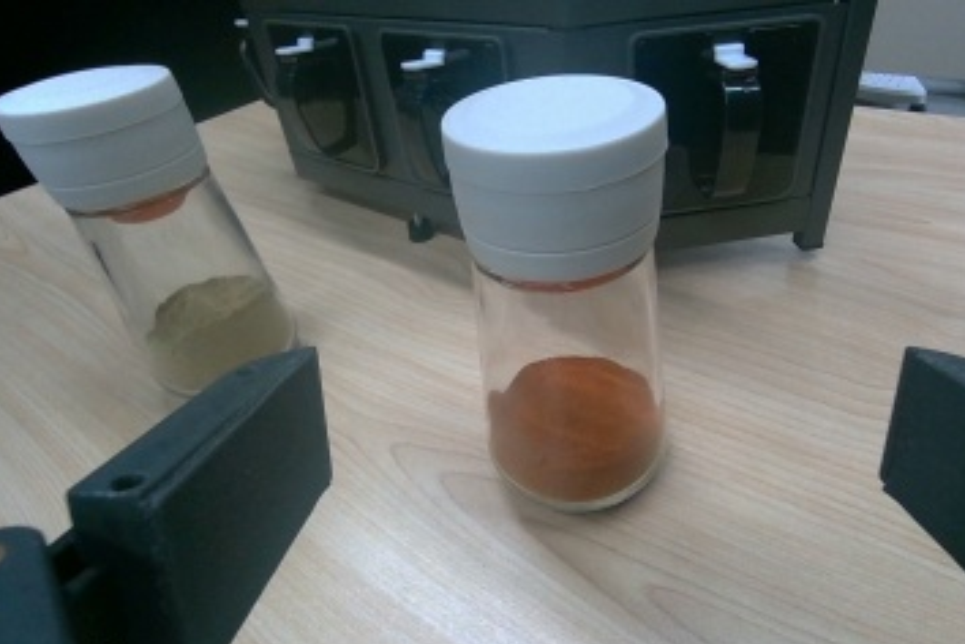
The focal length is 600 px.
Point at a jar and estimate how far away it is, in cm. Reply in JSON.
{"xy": [554, 140], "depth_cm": 13.4}
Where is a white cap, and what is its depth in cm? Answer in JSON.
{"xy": [96, 126], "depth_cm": 19.8}
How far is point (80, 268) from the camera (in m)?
0.399
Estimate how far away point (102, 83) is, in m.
0.213
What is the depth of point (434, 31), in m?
0.284
